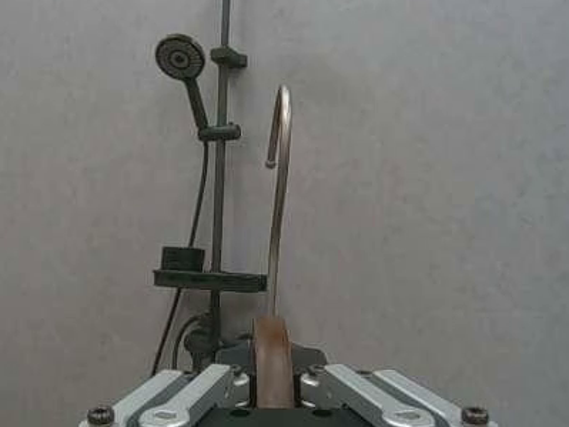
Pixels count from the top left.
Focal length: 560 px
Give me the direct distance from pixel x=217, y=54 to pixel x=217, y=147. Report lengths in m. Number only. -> 0.225
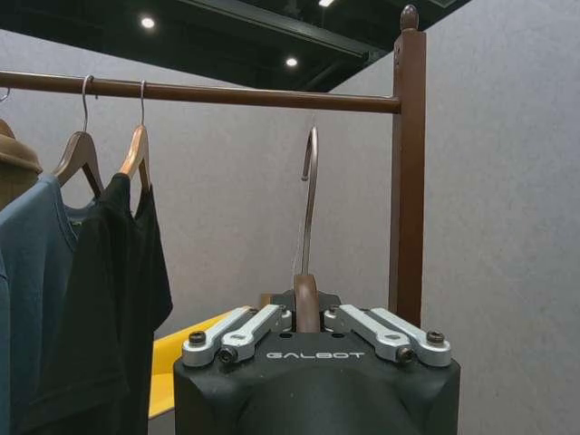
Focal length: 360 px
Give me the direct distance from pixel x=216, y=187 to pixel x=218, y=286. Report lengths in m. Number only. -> 0.346
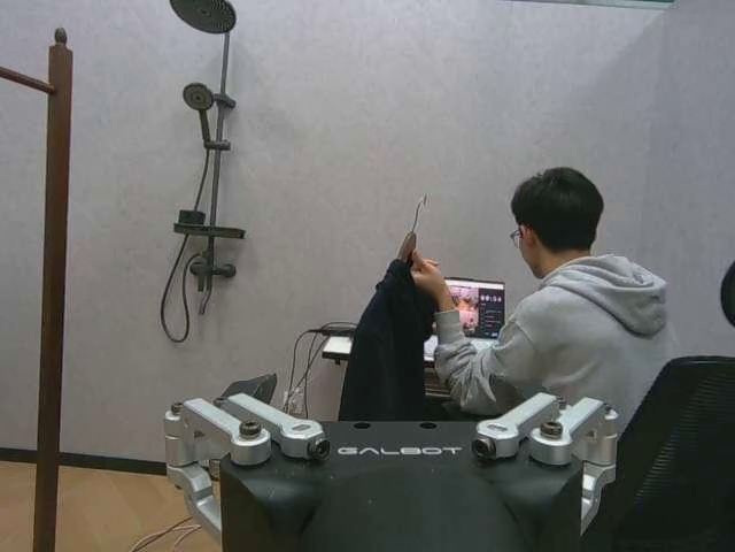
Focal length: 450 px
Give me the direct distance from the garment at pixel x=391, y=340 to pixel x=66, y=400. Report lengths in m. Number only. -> 1.854
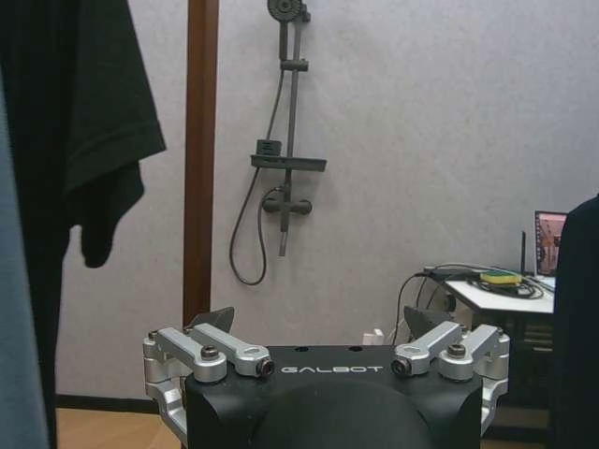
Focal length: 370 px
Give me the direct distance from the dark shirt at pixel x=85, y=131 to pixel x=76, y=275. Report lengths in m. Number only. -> 1.579
